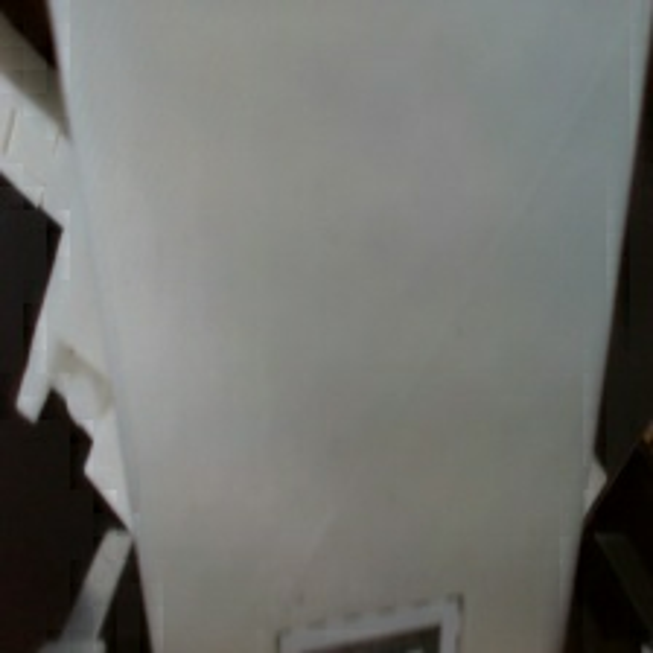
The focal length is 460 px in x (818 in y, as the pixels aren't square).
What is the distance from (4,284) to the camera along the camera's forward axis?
0.211 meters

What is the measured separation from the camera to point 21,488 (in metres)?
0.243
